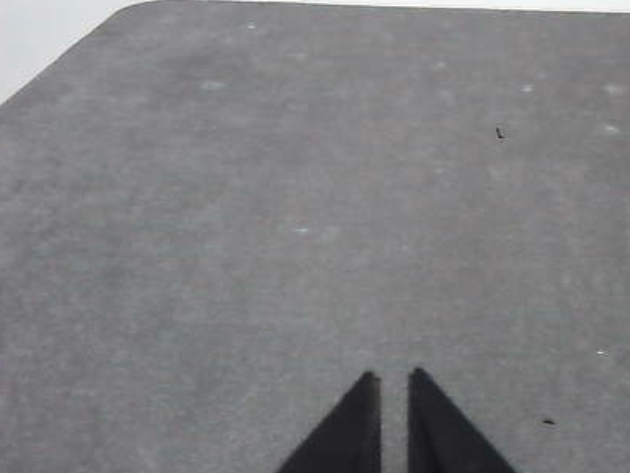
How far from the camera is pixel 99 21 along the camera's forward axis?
29.24 inches

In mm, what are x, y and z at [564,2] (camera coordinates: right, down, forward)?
(243, -229, 673)

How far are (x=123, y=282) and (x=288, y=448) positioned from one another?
0.130 m

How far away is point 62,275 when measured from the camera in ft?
1.156

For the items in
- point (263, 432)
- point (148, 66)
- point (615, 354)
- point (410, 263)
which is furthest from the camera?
point (148, 66)

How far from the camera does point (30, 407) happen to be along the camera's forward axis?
284 millimetres

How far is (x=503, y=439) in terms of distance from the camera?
25.6 cm

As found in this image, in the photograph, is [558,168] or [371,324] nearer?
[371,324]

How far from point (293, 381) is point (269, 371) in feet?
0.037

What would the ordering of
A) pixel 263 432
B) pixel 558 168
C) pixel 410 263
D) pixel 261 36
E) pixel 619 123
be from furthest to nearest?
pixel 261 36, pixel 619 123, pixel 558 168, pixel 410 263, pixel 263 432

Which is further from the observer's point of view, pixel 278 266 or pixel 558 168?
pixel 558 168

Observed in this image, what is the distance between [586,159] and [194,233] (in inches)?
9.54

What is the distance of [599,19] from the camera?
65.6 centimetres

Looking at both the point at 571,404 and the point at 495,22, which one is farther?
the point at 495,22

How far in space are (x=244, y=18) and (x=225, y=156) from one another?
0.280 meters

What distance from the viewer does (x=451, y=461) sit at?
8.9 cm

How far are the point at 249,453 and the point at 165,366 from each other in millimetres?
59

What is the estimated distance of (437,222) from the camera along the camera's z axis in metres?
0.378

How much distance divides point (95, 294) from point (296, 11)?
0.441 metres

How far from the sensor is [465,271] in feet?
1.121

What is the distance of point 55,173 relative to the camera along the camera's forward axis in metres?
0.437

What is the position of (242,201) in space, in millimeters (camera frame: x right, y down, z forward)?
(-40, -19, 403)

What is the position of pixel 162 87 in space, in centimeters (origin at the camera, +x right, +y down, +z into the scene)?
(-11.2, -11.1, 54.3)
